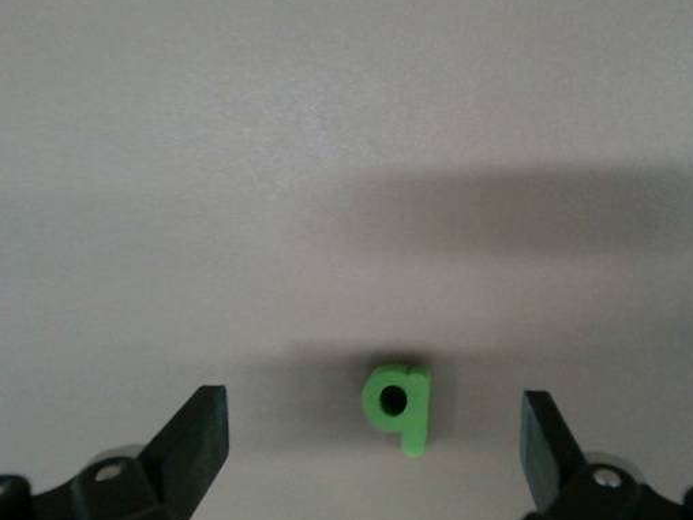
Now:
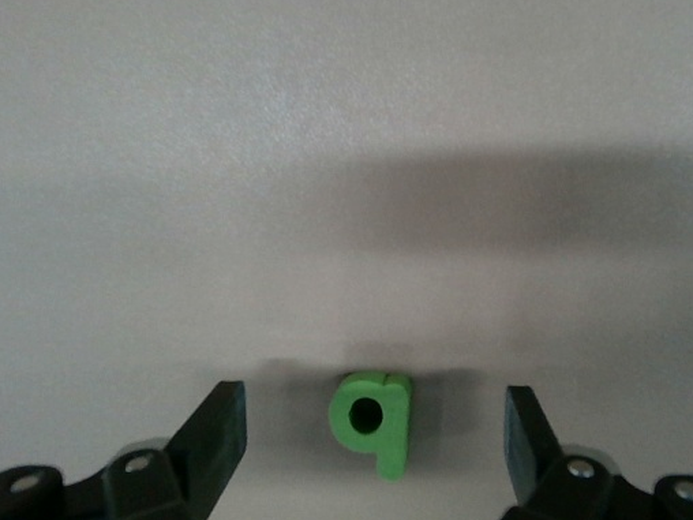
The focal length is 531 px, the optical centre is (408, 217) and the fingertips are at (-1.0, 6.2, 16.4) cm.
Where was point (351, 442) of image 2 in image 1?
[380, 423]
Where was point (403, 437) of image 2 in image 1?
[425, 418]
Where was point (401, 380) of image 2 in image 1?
[423, 369]
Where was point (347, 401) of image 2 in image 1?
[376, 389]
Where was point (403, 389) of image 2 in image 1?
[424, 377]
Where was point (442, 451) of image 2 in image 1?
[458, 429]
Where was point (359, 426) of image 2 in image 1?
[387, 409]
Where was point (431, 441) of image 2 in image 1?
[448, 421]
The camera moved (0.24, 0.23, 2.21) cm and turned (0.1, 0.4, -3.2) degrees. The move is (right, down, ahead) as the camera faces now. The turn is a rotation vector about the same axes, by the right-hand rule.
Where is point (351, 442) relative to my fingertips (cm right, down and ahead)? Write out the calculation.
In image 1: (380, 423)
Lens distortion: small
Corrected for the turn = (380, 423) rotated by (-0.1, -0.4, 3.2) degrees = (365, 422)
Shift in y = 422 - 442 = -20 px
Pixels from centre = 422 - 217 = 205 px
Depth = (focal length × move down - pixels from centre × move ahead) / shift = (531 × 0.23 - 205 × 2.21) / (-20) = (122.13 - 453.05) / (-20) = -330.92 / (-20) = 16.5 cm
Right of the camera = (x - centre x) × depth / focal length = (351 - 408) × 16.5 / 531 = -1.8 cm
Down from the camera = (y - centre y) × depth / focal length = (442 - 217) × 16.5 / 531 = 7.0 cm
From the fingertips = (right, down, depth) - fingertips = (-1.8, 7.0, 16.5) - (-1.0, 6.2, 16.4) = (-0.8, 0.8, 0.1) cm
Would the fingertips close on that exact spot? yes
